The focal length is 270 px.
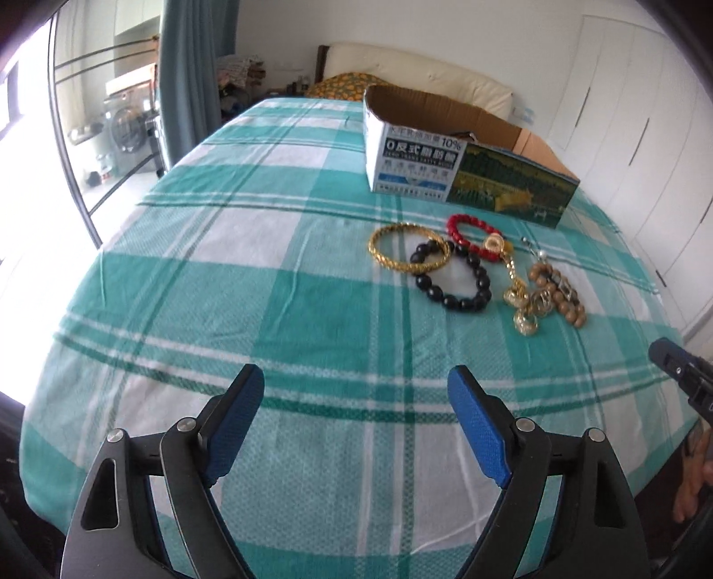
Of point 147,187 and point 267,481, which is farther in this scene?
point 147,187

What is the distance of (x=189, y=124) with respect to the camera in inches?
46.37

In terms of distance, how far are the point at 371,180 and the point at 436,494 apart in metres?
0.279

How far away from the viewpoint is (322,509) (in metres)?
0.101

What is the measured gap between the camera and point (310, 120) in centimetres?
43.9

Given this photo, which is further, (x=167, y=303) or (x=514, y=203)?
(x=514, y=203)

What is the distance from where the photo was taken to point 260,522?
9.1 centimetres

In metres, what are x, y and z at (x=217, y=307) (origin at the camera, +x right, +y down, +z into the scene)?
(-0.089, 0.008, 0.165)

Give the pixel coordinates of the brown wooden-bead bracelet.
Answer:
(557, 294)

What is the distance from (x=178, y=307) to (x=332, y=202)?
170mm

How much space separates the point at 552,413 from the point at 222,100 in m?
2.281

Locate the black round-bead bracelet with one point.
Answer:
[452, 282]

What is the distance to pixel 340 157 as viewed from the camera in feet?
1.086

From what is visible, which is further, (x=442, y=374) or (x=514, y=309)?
(x=514, y=309)

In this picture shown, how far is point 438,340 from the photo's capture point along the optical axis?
0.563 ft

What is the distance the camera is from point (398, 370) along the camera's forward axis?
15.5cm

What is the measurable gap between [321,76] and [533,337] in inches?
97.16

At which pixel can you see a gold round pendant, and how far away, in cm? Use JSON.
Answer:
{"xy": [493, 244], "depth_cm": 23.7}

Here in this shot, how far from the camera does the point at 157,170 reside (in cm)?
138.2

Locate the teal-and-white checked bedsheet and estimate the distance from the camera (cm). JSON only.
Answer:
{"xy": [268, 285], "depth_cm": 18.2}

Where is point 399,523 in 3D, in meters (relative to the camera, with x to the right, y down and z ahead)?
(0.022, 0.111, 0.098)
